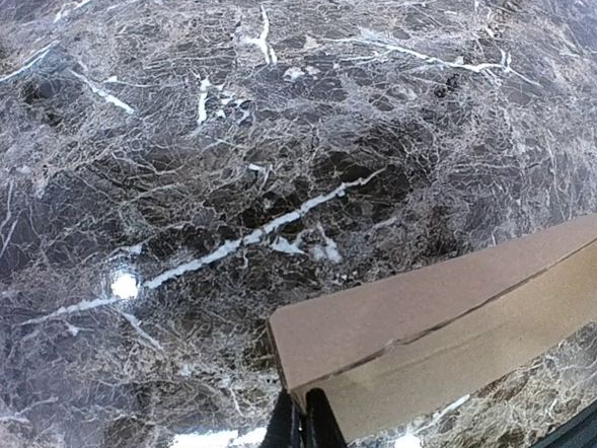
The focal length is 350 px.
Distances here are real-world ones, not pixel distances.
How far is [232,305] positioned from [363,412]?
0.12 m

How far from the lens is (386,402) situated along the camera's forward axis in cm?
9.7

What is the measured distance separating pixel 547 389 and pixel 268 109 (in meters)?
0.31

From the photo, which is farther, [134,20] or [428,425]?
[134,20]

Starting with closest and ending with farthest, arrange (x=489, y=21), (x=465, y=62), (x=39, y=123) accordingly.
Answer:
(x=39, y=123)
(x=465, y=62)
(x=489, y=21)

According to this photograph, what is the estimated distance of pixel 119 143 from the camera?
221 mm

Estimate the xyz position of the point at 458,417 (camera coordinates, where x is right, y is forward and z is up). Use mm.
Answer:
(111, 199, -135)

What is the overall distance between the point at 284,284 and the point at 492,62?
0.924ft

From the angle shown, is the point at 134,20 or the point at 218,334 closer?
the point at 218,334

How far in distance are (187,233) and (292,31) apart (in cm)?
18.1

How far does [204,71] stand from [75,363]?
0.23 metres

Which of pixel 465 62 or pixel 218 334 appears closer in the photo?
pixel 218 334

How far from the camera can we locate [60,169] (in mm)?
212

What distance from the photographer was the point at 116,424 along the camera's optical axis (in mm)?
178

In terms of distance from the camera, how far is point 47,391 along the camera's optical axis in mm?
176

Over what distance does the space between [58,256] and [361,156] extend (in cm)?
22.2

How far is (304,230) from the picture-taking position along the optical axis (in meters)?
0.22

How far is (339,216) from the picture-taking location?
0.22 meters

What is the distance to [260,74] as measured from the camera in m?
0.24

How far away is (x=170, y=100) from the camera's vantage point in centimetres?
23.2

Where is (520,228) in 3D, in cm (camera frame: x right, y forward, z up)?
(17.5, 23.7, -0.4)

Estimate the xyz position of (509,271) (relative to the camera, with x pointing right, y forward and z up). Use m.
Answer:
(0.074, 0.106, -0.017)

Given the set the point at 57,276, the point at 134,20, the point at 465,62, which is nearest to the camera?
the point at 57,276
